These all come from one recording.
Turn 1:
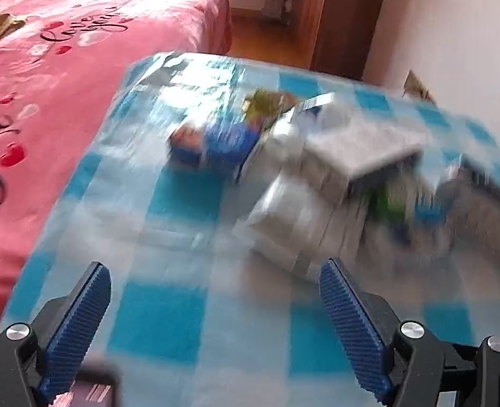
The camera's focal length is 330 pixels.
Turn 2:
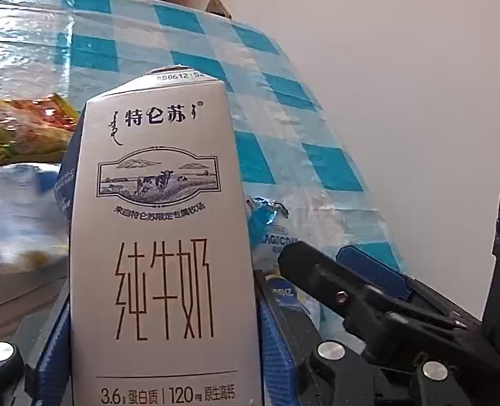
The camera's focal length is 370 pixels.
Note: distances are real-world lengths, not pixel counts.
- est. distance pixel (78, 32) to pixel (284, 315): 31.6 cm
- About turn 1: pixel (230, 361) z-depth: 18.4 cm
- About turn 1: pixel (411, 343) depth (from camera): 7.2 cm
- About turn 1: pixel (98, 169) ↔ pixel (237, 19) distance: 247.3 cm
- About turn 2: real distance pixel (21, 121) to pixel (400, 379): 19.6 cm
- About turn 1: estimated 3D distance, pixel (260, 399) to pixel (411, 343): 13.2 cm
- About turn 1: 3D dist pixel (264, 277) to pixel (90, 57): 66.0 cm
